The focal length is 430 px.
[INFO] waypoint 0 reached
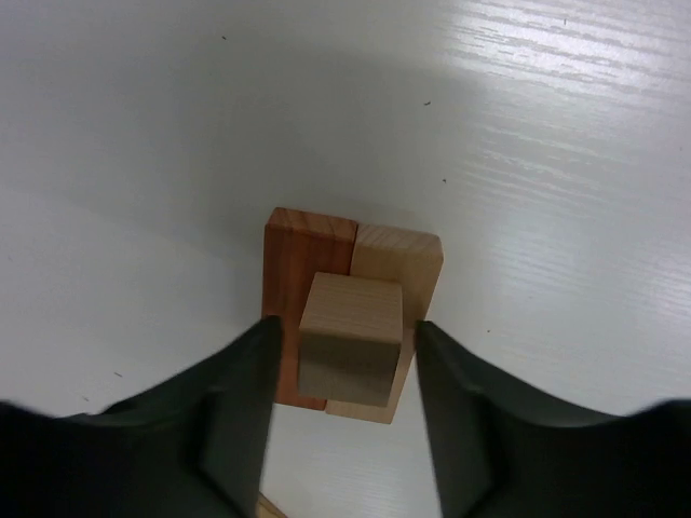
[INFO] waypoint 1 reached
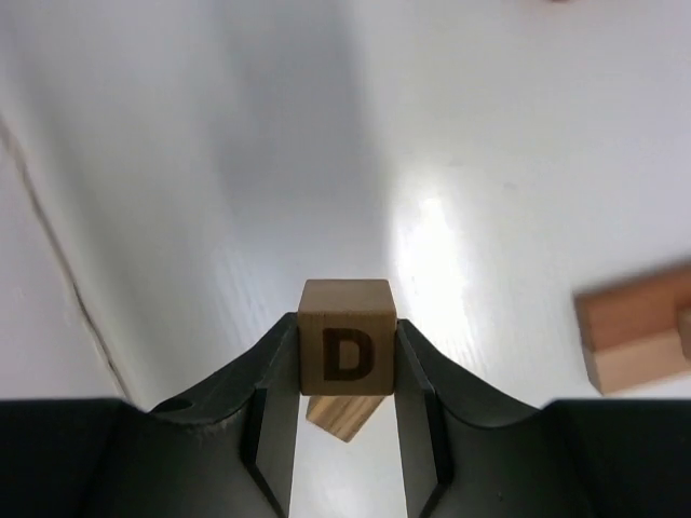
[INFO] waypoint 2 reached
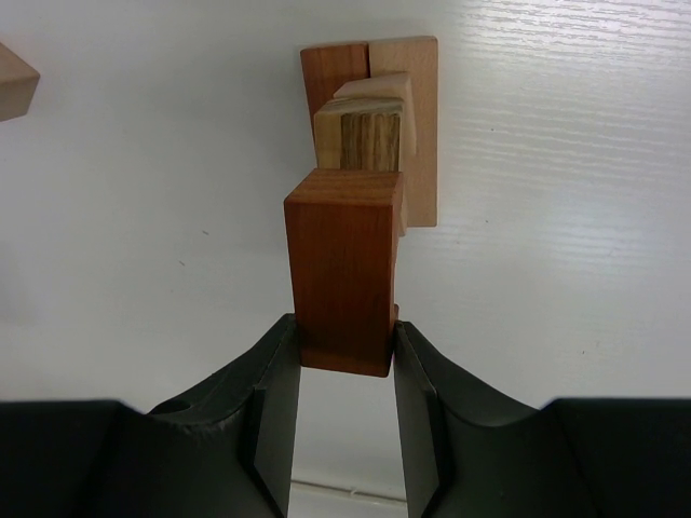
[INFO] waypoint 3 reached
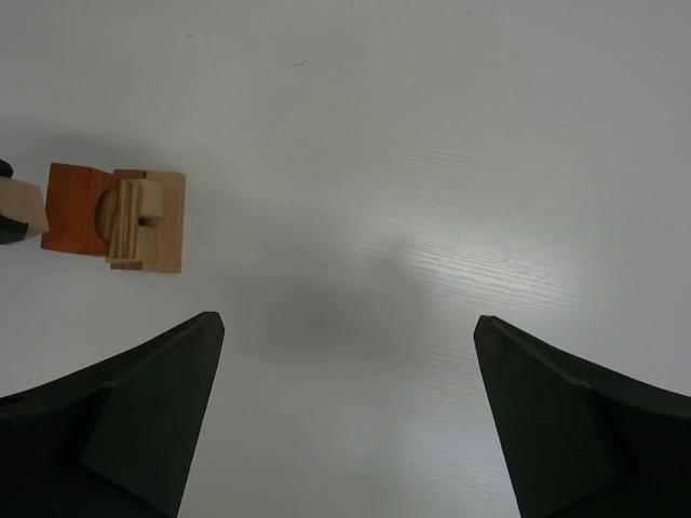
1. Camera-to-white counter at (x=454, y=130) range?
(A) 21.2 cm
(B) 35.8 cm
(B)
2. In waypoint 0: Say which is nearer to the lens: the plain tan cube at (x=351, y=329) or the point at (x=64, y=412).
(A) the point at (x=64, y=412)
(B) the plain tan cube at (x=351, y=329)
(B)
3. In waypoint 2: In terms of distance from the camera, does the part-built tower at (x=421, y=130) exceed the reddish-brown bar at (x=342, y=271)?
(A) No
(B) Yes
(B)
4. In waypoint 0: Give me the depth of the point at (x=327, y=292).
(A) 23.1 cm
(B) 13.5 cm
(B)
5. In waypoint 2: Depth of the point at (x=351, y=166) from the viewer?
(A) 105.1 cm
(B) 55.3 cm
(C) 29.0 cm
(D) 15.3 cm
(D)
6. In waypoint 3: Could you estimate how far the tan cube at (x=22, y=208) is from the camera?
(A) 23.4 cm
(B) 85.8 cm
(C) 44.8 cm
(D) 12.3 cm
(A)
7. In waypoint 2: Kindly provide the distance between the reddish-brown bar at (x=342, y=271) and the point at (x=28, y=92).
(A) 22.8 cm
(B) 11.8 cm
(A)
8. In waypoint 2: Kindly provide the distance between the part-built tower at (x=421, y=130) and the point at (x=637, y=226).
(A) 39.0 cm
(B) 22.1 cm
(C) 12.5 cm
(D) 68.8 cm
(C)
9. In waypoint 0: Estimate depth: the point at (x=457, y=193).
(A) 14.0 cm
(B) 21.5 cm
(A)
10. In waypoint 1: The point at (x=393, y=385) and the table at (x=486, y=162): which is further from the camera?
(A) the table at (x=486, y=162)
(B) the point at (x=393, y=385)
(A)
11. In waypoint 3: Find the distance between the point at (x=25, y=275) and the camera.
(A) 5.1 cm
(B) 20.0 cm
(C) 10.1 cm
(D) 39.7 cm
(D)
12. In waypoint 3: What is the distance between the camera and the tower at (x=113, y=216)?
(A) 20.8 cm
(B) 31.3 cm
(B)
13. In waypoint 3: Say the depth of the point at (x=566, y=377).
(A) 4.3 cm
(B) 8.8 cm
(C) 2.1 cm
(B)
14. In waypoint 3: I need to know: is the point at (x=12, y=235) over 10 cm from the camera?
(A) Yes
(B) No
(A)
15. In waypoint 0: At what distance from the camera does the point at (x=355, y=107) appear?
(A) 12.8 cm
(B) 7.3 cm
(A)
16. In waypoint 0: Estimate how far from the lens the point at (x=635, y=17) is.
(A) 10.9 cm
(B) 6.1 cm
(A)
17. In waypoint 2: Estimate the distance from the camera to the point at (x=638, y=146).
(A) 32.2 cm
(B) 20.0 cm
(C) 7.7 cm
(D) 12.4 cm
(B)
